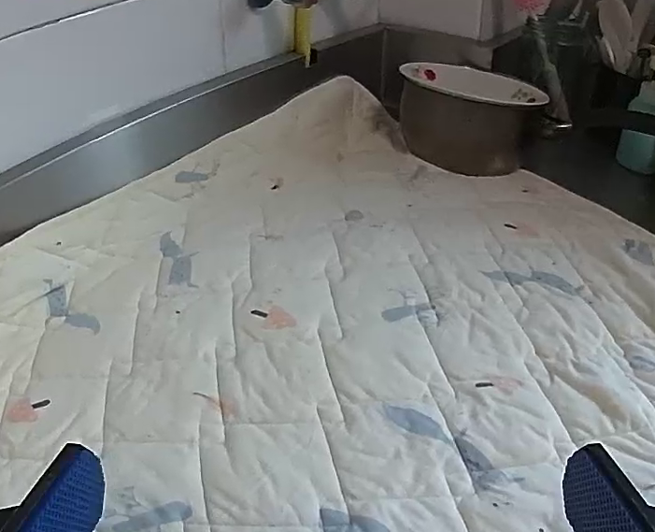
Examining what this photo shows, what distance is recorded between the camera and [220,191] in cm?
59.4

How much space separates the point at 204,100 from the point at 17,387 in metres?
0.332

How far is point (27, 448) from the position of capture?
1.095 ft

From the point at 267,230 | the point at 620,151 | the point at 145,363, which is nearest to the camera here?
the point at 145,363

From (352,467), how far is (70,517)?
26.2 cm

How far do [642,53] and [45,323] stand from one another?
76.9 centimetres

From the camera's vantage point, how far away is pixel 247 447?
34.8cm

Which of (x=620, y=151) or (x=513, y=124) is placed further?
(x=620, y=151)

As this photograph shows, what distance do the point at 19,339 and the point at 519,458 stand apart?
38.7 centimetres

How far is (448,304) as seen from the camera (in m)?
0.462

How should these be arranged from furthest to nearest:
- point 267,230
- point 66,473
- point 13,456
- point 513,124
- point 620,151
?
1. point 620,151
2. point 513,124
3. point 267,230
4. point 13,456
5. point 66,473

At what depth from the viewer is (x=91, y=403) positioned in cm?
37.1

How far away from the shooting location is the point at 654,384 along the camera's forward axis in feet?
1.255

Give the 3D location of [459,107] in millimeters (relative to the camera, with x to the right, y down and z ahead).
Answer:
(145, -175, 609)

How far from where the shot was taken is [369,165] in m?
0.667

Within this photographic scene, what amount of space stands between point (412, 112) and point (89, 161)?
37.0 centimetres

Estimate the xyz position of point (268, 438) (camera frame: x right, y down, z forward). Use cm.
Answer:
(-3.8, 11.0, 35.4)

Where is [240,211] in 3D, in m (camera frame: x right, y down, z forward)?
(-0.088, -0.055, 0.580)

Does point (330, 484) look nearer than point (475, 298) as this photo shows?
Yes

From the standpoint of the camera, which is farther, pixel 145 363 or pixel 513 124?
pixel 513 124

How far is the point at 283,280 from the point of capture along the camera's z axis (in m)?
0.486

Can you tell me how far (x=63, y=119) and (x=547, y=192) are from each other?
0.513m

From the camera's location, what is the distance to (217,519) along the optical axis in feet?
1.000
